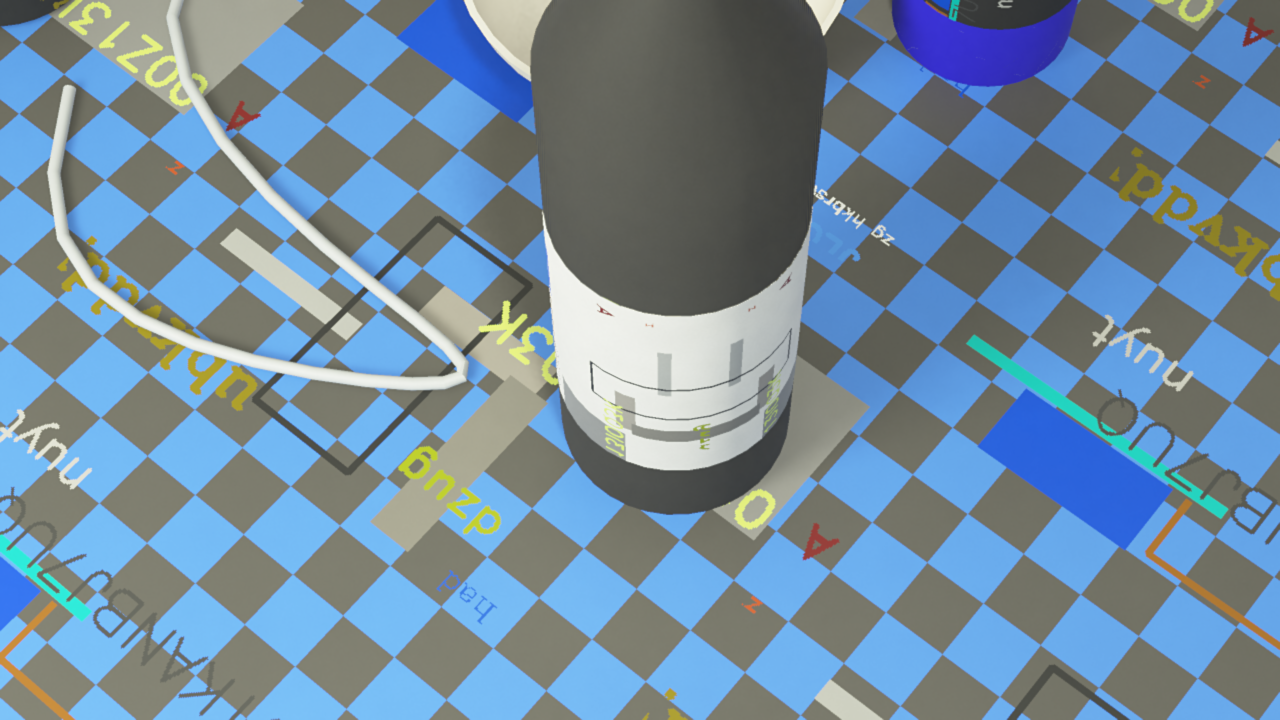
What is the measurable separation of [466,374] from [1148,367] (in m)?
0.265

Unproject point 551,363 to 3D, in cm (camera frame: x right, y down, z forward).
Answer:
(-3.5, 0.1, 88.7)

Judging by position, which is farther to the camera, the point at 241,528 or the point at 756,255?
the point at 241,528

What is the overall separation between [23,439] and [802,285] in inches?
12.45

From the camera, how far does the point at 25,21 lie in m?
0.958

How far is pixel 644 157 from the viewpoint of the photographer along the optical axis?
2.121ft

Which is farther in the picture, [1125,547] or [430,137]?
[430,137]

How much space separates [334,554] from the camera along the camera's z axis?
0.850 m

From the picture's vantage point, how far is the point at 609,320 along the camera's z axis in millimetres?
734

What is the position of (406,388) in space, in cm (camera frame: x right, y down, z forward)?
(-9.0, 1.1, 87.9)

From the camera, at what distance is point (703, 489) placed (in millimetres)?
839

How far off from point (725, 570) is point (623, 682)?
58mm

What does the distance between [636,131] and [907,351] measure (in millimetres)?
274

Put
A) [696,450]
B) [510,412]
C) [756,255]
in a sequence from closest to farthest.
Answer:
1. [756,255]
2. [696,450]
3. [510,412]

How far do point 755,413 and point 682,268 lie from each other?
0.403ft

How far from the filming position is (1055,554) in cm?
84.8

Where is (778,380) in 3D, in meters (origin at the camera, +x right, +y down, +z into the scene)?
(0.049, 0.007, 0.798)

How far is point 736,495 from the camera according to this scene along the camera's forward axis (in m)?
0.856

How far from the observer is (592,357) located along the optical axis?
2.515 ft

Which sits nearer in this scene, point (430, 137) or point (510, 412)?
point (510, 412)

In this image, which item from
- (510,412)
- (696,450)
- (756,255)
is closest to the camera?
(756,255)

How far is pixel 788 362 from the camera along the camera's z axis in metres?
0.799

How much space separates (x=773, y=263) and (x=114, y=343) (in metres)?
0.308
